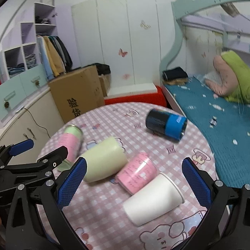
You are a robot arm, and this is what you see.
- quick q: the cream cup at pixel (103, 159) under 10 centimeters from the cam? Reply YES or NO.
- NO
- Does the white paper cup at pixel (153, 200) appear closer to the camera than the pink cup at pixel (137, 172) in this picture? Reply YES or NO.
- YES
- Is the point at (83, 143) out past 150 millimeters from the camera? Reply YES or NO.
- YES
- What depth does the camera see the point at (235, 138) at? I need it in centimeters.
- approx. 54.1 centimeters
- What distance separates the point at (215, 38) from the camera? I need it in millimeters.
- approx. 1051 millimeters
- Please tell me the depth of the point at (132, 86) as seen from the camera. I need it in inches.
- approx. 63.8 inches
